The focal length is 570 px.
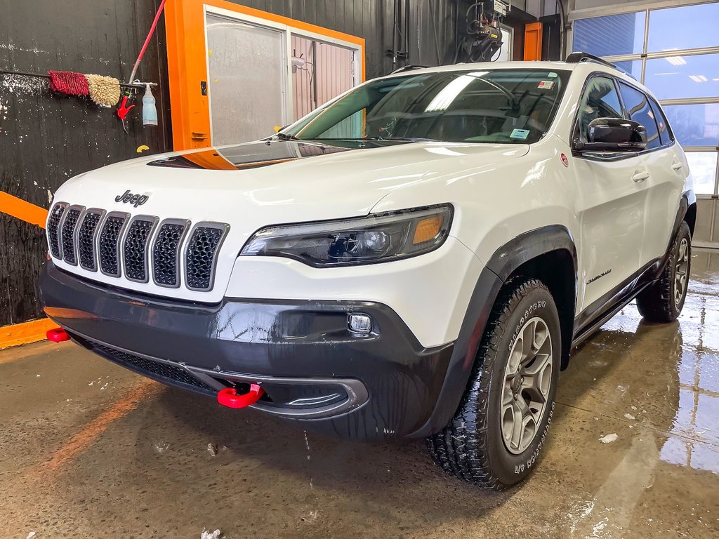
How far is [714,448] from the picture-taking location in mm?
2230

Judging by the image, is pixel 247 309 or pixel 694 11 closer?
pixel 247 309

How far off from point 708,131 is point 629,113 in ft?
22.2

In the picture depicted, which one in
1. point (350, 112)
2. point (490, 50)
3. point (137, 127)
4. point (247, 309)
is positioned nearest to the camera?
point (247, 309)

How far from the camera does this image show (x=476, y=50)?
7680 millimetres

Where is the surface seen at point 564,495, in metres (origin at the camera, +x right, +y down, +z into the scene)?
(0.69, 0.76, 1.90)

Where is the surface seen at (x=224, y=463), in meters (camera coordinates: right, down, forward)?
(-0.51, 0.73, 2.12)

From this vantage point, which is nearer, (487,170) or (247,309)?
(247,309)

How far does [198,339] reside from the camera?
1.42 m

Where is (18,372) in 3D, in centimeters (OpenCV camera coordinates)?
(-187, 56, 310)

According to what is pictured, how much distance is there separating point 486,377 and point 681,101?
894cm

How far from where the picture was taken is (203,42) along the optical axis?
429cm

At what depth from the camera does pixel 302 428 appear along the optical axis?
1.53m

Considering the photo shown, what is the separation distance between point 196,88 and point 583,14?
7736mm

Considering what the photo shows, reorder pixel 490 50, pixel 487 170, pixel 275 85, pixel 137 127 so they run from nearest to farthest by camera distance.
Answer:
pixel 487 170
pixel 137 127
pixel 275 85
pixel 490 50

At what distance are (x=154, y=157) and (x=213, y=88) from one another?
2.59 m

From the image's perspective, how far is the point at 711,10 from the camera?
8.47 meters

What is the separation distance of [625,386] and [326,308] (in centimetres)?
209

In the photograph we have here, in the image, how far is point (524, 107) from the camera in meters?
2.33

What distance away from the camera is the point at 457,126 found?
239cm

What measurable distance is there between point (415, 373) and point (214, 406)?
1491mm

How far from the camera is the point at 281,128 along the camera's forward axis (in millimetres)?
3227

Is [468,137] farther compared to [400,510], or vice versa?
[468,137]
